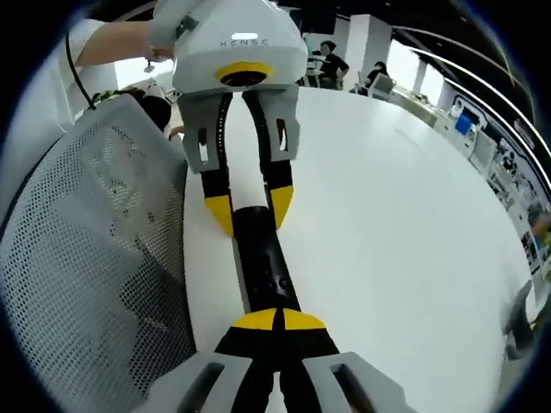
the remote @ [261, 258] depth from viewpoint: 6.0 in
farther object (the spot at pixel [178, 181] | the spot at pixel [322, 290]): the spot at pixel [178, 181]
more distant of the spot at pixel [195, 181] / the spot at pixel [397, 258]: the spot at pixel [195, 181]
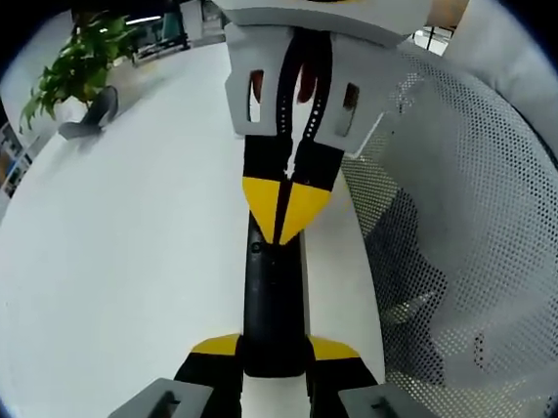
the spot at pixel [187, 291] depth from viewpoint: 5.2 in
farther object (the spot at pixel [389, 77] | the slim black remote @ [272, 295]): the slim black remote @ [272, 295]
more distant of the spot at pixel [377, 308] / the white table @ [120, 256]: the white table @ [120, 256]
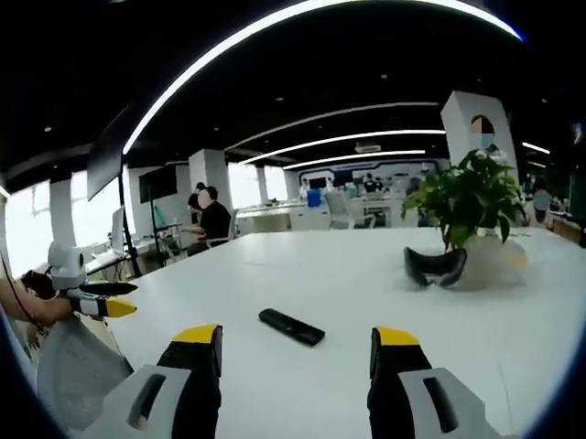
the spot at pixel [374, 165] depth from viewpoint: 192.4 in
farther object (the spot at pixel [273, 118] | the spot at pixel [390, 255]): the spot at pixel [273, 118]
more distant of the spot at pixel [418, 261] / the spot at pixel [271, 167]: the spot at pixel [271, 167]
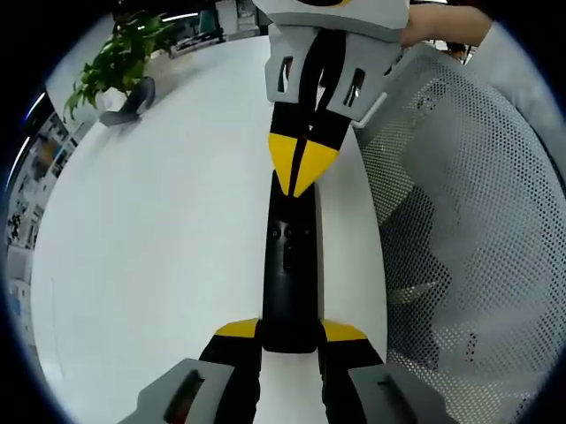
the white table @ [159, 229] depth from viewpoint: 6.2 in
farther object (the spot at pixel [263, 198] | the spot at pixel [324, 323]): the spot at pixel [263, 198]
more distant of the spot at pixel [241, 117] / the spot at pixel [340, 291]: the spot at pixel [241, 117]
